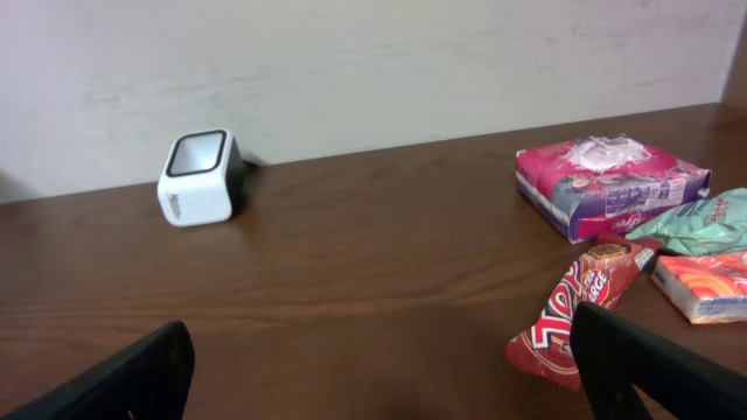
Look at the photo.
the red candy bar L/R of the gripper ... right
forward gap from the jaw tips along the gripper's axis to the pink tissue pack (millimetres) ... 252
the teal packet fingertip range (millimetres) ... 330
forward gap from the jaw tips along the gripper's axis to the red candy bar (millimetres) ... 175
